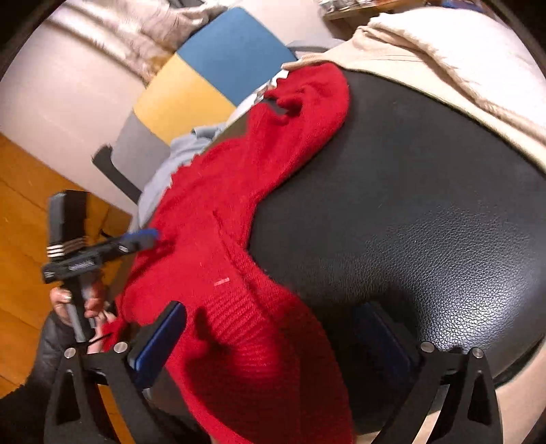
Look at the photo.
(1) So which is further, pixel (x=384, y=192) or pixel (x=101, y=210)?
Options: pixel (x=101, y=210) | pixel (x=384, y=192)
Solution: pixel (x=101, y=210)
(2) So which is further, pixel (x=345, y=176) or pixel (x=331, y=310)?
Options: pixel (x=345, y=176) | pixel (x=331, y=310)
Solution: pixel (x=345, y=176)
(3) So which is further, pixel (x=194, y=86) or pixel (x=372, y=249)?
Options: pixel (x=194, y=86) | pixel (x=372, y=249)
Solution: pixel (x=194, y=86)
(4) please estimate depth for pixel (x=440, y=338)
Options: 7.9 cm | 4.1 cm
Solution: 7.9 cm
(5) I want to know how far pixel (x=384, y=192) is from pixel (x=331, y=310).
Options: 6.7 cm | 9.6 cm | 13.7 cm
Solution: 9.6 cm
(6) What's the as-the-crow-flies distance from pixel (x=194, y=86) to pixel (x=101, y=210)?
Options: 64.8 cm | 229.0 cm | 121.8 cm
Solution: 121.8 cm
